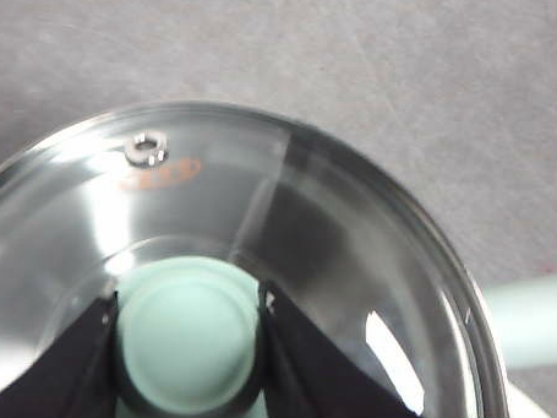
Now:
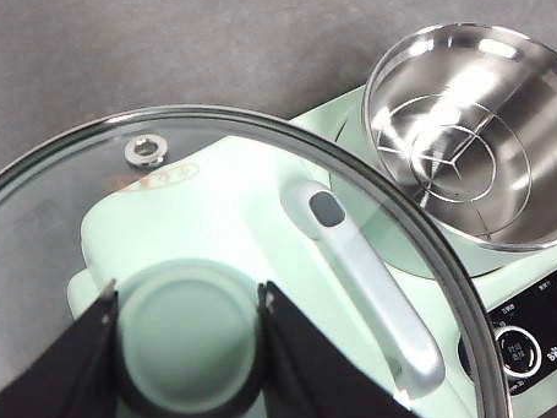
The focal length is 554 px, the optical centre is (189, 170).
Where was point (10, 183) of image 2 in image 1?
moved
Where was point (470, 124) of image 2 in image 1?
hidden
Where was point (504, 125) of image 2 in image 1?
hidden
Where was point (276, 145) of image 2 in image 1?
moved
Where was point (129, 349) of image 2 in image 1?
moved
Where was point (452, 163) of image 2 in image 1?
hidden
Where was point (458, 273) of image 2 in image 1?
moved
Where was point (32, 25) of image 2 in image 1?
out of view
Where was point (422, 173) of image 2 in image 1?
hidden
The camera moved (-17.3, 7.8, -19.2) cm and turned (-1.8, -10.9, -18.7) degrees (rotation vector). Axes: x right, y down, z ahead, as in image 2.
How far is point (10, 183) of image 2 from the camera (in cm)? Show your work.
Same point in image 1: it moved, so can't triangulate
Estimated depth ≈ 16.3 cm
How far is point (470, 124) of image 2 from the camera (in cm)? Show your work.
Same point in image 1: hidden, so can't triangulate
Estimated depth ≈ 41.4 cm
